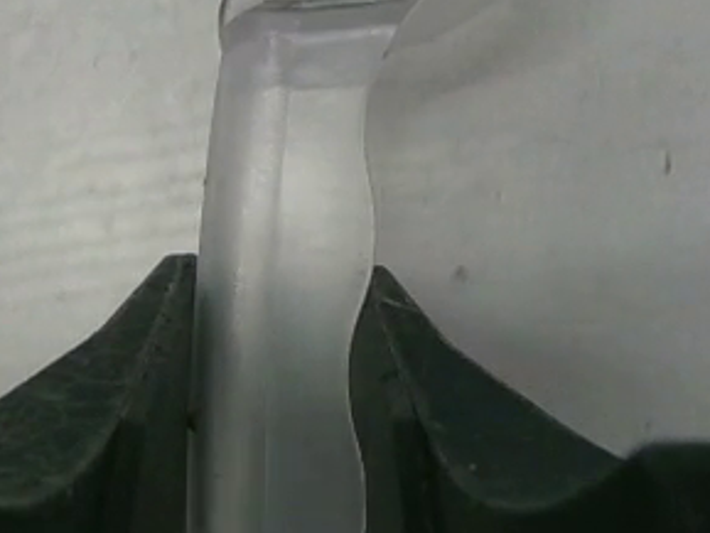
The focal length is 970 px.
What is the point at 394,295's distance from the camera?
0.421 ft

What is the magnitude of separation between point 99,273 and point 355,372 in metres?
0.054

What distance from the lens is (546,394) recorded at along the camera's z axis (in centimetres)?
15.8

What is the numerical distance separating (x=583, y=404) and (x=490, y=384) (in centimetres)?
6.5

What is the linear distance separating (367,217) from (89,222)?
0.048 metres

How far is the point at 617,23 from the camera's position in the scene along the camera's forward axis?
15.9 centimetres

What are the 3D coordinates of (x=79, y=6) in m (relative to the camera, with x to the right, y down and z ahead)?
(-0.049, -0.046, 0.165)

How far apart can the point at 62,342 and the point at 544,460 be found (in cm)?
10.8

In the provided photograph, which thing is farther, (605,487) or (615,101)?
(615,101)

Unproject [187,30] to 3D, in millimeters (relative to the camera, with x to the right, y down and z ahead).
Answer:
(-29, -41, 164)

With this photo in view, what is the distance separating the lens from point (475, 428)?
3.40 inches

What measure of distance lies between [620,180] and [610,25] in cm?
2.6

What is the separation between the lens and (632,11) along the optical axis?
0.521 feet

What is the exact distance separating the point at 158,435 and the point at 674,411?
0.307 feet

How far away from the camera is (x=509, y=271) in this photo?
159mm

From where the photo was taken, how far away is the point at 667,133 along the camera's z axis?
15.8 centimetres

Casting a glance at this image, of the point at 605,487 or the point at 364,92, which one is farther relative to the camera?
the point at 364,92

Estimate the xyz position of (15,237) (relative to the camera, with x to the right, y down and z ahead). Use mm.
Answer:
(-59, -5, 165)

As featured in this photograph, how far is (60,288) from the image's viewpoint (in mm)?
164

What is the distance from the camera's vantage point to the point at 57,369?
9.8cm
